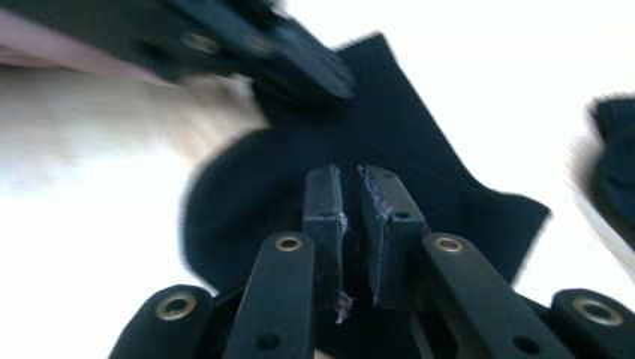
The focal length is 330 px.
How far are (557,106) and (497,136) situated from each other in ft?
0.13

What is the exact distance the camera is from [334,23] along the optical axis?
6.74 inches

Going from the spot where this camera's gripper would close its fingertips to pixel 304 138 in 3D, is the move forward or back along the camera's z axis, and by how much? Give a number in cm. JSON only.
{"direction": "forward", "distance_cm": 2.7}

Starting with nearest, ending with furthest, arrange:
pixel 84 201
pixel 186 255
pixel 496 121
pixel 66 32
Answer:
pixel 66 32, pixel 186 255, pixel 84 201, pixel 496 121

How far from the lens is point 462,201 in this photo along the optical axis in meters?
0.13

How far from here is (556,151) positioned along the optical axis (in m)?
0.15

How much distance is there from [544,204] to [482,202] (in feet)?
0.12

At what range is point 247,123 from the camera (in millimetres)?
142

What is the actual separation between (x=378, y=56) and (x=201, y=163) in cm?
10.0

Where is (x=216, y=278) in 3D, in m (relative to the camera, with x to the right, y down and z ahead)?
(-0.033, 0.033, 0.106)

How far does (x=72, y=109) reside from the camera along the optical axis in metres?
0.15

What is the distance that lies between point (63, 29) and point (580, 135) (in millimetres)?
208

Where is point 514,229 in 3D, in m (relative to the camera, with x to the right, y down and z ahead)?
(0.074, 0.019, 0.122)

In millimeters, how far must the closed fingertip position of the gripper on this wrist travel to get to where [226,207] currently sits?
41

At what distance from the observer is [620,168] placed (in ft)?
0.48

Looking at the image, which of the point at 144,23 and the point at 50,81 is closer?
the point at 144,23

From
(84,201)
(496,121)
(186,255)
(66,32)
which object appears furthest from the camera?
(496,121)

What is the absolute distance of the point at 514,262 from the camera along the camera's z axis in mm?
118

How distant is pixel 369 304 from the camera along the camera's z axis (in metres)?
0.10

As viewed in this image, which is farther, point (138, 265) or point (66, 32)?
point (138, 265)

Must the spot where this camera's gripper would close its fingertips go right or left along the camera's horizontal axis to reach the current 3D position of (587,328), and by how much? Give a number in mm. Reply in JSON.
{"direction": "right", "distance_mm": 33}

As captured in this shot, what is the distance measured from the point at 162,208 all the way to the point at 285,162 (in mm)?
54

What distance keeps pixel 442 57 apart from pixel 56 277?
0.646 ft

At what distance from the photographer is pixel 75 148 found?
0.460ft

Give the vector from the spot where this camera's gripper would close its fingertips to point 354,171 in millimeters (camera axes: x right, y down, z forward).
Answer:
(6, -10, 21)

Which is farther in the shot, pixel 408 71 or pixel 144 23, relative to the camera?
pixel 408 71

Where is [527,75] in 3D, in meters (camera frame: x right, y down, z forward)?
(0.109, -0.053, 0.166)
